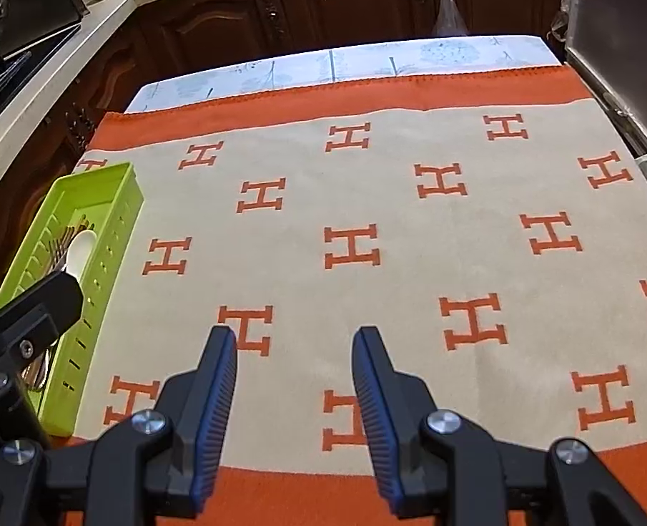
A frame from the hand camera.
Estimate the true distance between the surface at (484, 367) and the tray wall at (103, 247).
34.3 centimetres
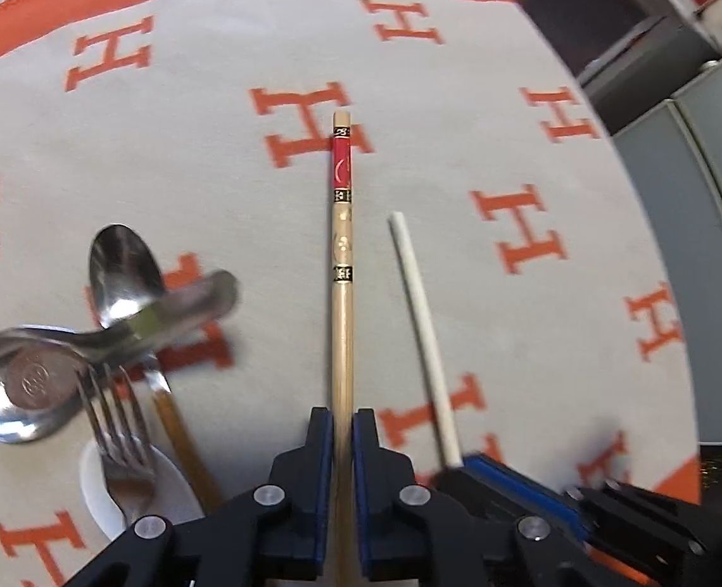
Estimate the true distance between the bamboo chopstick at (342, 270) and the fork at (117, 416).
9.7 centimetres
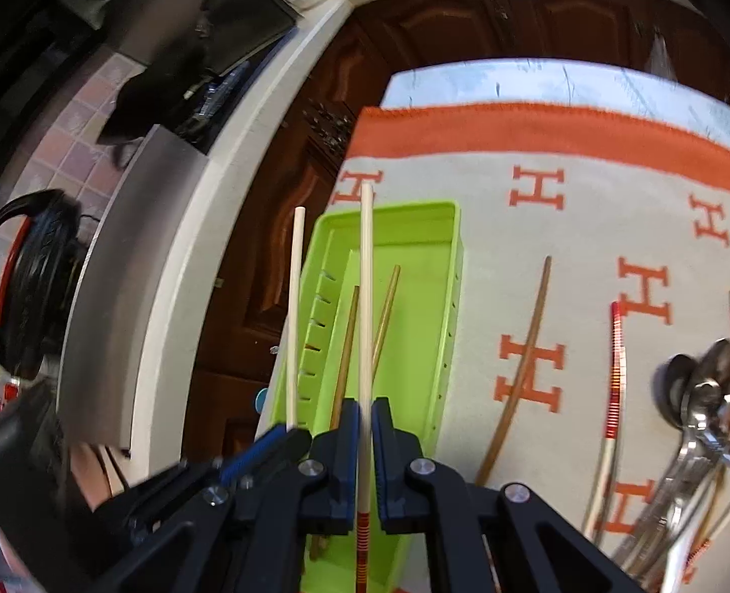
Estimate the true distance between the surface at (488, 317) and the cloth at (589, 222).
11.4 centimetres
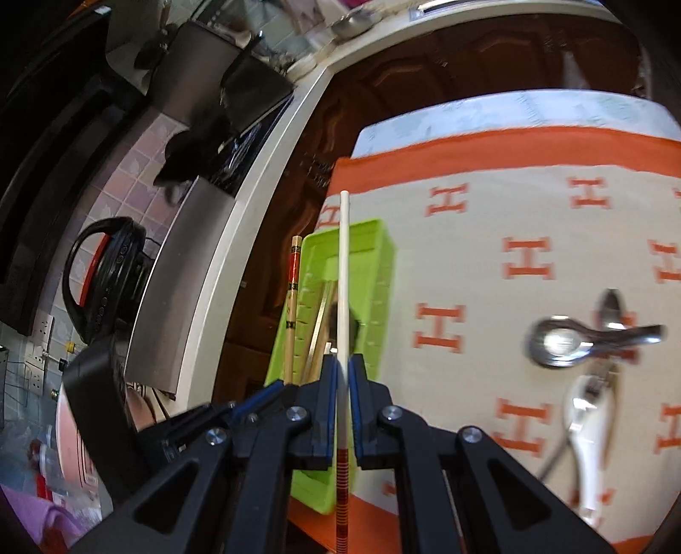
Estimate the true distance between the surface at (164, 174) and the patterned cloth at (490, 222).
71.0 centimetres
